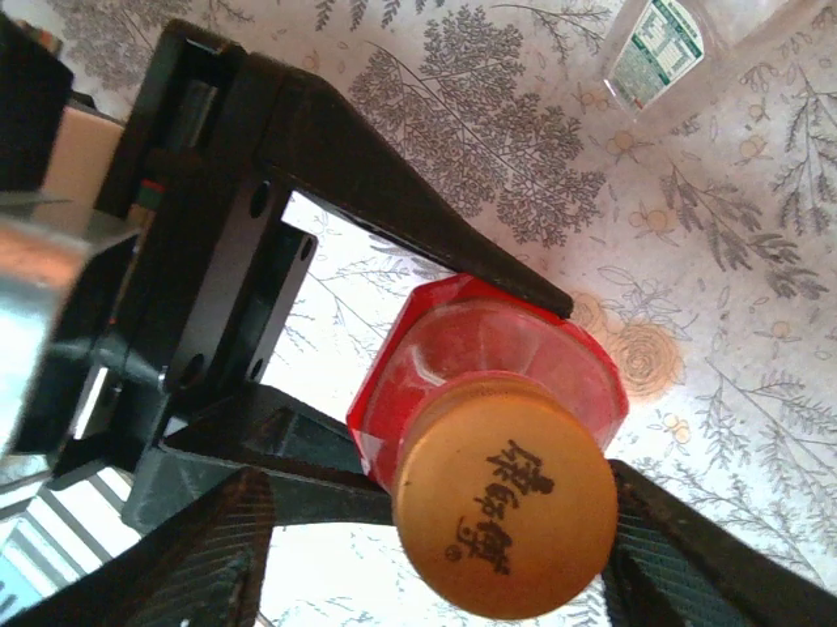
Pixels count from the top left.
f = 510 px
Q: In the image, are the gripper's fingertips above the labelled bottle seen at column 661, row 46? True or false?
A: false
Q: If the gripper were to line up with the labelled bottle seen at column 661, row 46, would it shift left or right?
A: right
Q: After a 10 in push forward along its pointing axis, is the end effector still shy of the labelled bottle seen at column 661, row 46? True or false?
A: false
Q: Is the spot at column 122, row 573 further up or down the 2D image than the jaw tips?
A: down
